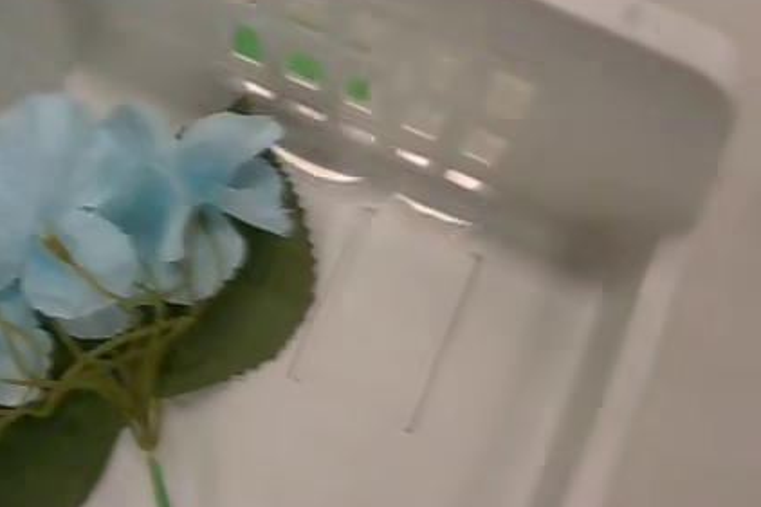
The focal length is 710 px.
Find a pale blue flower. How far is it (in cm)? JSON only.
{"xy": [38, 188], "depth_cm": 21.9}
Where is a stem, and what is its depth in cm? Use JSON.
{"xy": [161, 497], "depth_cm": 25.8}
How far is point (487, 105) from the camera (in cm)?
24.3
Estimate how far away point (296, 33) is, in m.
0.247
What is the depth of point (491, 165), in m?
0.276
